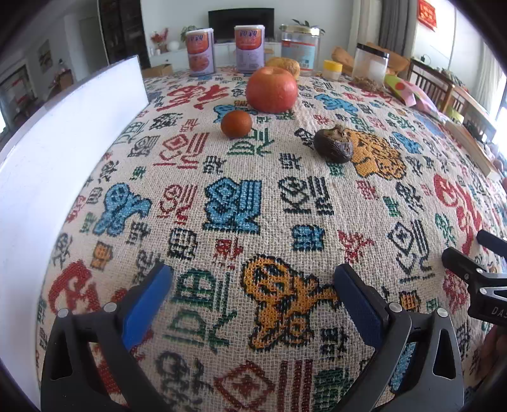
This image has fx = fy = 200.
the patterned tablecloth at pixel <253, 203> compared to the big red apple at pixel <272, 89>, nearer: the patterned tablecloth
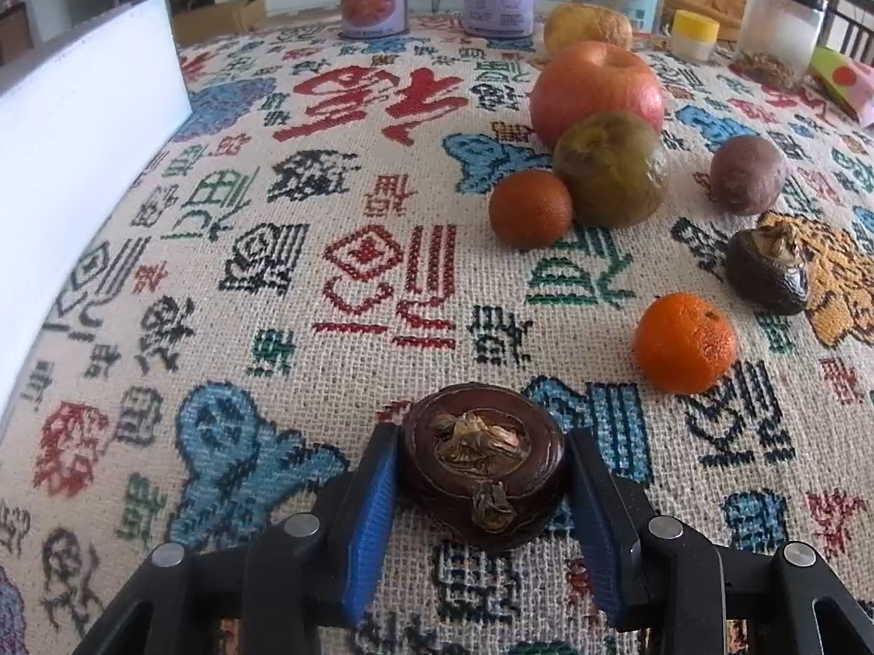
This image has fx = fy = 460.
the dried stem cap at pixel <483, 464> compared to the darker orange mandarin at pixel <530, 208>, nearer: the dried stem cap
